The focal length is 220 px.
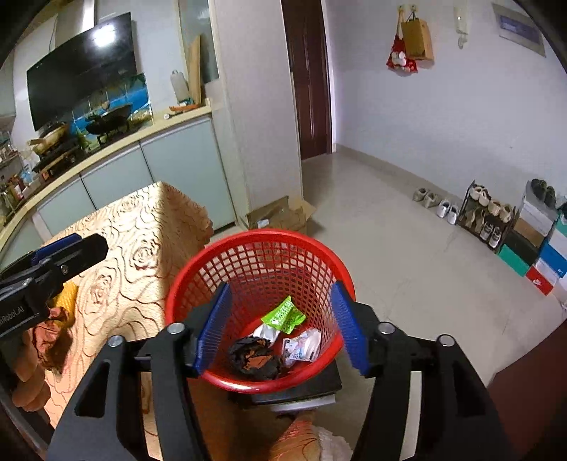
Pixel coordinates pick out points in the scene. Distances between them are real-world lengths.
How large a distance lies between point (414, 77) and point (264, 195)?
4.793 ft

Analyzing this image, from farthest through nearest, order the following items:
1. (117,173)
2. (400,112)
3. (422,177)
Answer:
(422,177) > (400,112) > (117,173)

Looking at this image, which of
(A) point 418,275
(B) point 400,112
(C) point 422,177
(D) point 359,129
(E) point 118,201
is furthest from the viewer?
(D) point 359,129

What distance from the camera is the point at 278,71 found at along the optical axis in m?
0.74

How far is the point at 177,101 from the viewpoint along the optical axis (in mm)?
1212

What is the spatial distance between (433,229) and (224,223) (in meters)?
1.36

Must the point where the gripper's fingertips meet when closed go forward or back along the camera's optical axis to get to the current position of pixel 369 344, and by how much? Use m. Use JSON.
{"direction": "back", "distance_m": 0.061}

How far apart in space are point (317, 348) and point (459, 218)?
4.939 ft

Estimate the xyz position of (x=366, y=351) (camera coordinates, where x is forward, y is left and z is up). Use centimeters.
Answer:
(6.7, -3.1, -4.3)

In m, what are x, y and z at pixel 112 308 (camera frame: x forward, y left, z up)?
(0.205, 0.216, -0.096)

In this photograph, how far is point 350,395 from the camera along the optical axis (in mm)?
594

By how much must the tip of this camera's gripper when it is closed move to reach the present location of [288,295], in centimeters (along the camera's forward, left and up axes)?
(22.2, -1.0, -6.7)

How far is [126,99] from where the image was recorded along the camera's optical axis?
3.256ft

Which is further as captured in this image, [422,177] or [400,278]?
[422,177]

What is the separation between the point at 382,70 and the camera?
1278 millimetres

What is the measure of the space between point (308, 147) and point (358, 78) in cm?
90.0

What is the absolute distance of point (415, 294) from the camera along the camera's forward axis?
2.875 feet

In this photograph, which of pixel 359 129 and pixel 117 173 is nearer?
pixel 117 173

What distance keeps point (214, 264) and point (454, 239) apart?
143.9cm

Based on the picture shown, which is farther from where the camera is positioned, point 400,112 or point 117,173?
point 400,112

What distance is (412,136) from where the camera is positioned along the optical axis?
4.645 feet

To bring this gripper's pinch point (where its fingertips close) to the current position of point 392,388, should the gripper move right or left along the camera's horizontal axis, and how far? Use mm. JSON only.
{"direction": "right", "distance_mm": 32}

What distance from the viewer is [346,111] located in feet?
6.15

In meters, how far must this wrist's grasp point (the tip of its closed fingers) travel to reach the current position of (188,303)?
0.17

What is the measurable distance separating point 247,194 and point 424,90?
1.50 m

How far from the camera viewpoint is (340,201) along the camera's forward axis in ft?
4.99

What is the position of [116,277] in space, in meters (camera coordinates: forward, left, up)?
(0.246, 0.241, -0.065)
